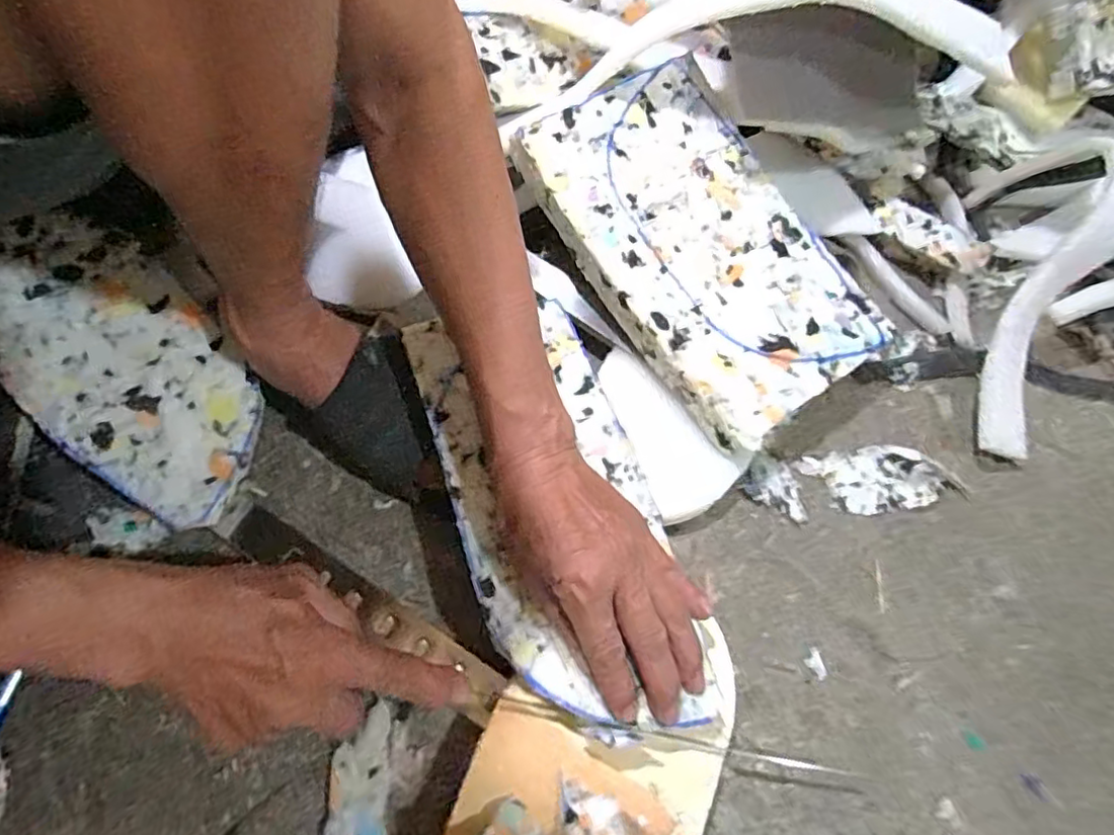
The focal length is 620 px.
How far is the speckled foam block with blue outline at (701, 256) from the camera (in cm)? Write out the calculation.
Edge pixels: (588, 98), (817, 399)
Physical size ≈ 28.9 cm
Size in pixels = √((817 − 588)² + (399 − 98)²) = 378 px
Distance = focal length × physical size ÷ size in pixels = 620 × 28.9 ÷ 378 = 47.4 cm
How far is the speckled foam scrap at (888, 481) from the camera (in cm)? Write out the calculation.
Edge pixels: (795, 462), (961, 489)
Physical size ≈ 12.3 cm
Size in pixels = √((961 − 795)² + (489 − 462)²) = 168 px
Distance = focal length × physical size ÷ size in pixels = 620 × 12.3 ÷ 168 = 45.4 cm
